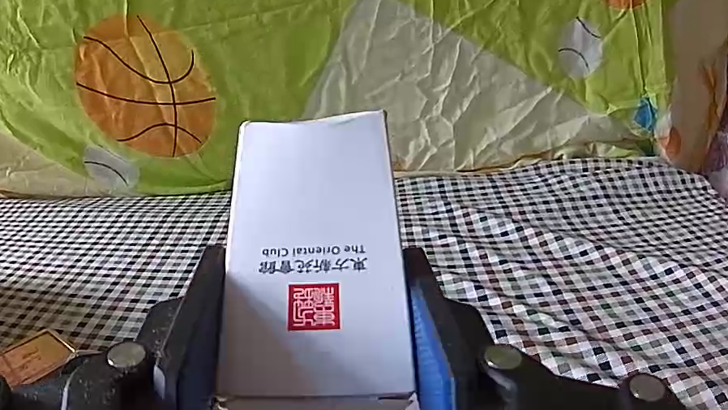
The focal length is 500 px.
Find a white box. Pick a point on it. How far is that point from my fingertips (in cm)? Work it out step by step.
Where the fingertips would meet: at (314, 269), depth ≈ 12.9 cm
White box: at (315, 336), depth ≈ 9.6 cm
Ahead = object depth - fingertip depth = 9.6 - 12.9 = -3.3 cm
Right of the fingertips ≈ 0.0 cm
Down from the fingertips ≈ 0.5 cm
Total distance = √(ahead² + right² + down²) = √((-3.3)² + 0.0² + 0.5²) = 3.3 cm
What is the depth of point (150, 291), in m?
0.348
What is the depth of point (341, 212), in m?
0.115
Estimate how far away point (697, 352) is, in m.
0.201
